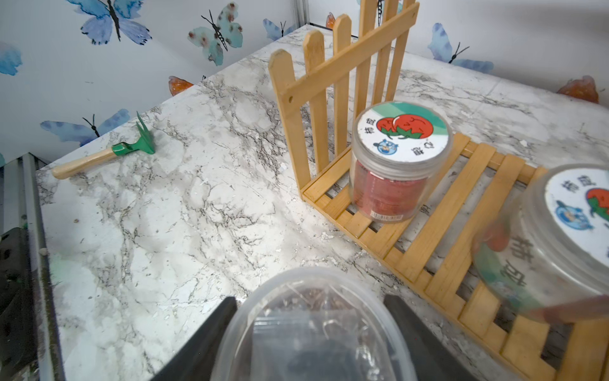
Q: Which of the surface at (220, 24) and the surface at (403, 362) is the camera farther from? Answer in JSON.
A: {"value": "surface at (220, 24)"}
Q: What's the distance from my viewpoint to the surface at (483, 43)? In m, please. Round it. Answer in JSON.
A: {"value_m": 0.40}
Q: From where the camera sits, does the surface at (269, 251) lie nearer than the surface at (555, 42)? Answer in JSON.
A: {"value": true}
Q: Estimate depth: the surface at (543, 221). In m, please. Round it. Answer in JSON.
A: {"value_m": 0.13}
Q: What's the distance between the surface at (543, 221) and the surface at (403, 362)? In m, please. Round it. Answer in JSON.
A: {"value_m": 0.14}
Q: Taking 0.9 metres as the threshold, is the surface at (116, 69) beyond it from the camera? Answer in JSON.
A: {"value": false}
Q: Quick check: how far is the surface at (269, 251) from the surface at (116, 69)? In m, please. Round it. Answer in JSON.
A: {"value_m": 0.51}
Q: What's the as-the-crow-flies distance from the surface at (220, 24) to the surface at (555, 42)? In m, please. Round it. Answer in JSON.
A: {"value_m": 0.67}
